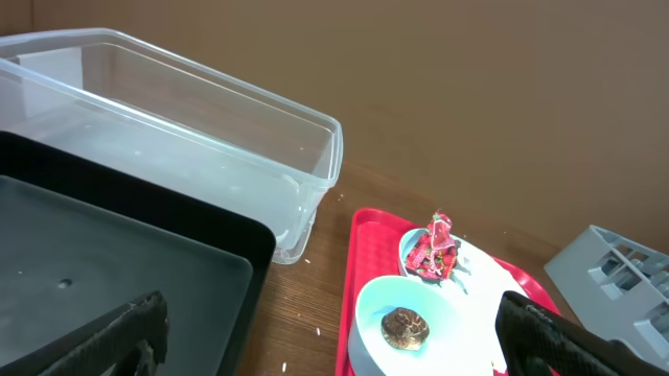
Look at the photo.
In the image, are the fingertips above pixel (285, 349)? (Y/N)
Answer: Y.
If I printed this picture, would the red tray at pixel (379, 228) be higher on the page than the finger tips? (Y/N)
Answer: Y.
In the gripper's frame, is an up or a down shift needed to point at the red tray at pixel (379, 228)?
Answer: down
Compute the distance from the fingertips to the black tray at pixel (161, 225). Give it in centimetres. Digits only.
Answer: 27.3
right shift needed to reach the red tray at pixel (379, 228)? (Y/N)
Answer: Y.
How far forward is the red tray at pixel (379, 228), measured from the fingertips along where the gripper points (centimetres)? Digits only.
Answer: 32.8
